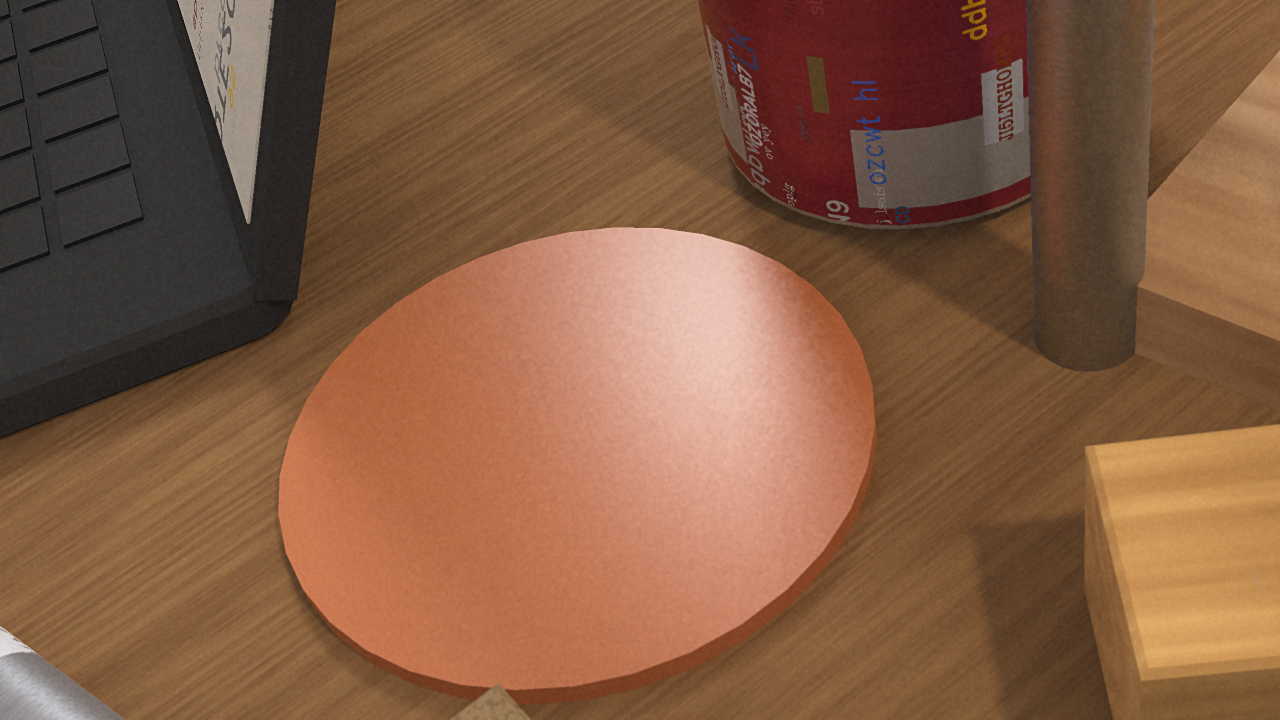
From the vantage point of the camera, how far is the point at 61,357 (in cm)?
30.8

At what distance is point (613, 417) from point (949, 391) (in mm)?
56

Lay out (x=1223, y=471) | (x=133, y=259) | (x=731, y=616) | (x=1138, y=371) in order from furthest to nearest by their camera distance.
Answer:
1. (x=133, y=259)
2. (x=1138, y=371)
3. (x=731, y=616)
4. (x=1223, y=471)

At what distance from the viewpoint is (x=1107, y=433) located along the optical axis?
0.267 metres

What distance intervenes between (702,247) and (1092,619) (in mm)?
103

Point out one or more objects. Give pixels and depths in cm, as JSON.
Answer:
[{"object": "coaster", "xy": [578, 465], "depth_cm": 27.7}]

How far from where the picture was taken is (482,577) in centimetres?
26.5

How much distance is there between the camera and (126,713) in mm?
264

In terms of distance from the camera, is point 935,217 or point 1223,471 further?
point 935,217

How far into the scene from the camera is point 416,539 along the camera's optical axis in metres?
0.273

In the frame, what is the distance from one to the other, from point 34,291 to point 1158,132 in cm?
21.3

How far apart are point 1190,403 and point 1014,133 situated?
56 mm

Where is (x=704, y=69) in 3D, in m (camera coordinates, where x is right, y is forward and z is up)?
(0.013, 0.353, 0.060)

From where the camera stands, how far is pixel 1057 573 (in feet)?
0.823

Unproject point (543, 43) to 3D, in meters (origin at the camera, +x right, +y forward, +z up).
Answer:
(-0.021, 0.370, 0.069)

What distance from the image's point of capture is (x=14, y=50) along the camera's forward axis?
384mm

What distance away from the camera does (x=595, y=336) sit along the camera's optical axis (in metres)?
0.298

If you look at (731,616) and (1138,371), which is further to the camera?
(1138,371)
